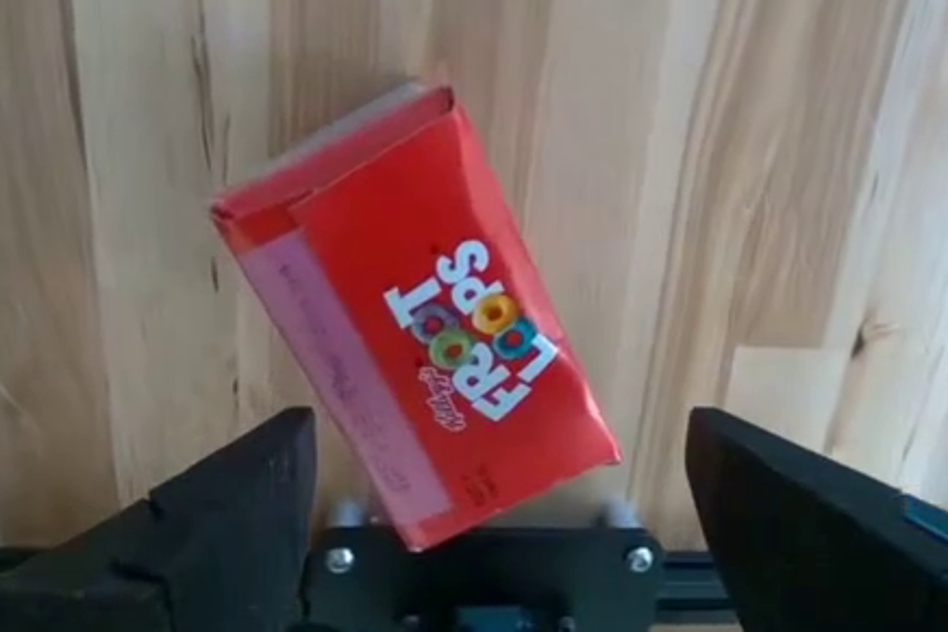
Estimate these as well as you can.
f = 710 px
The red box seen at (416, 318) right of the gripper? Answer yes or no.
No.
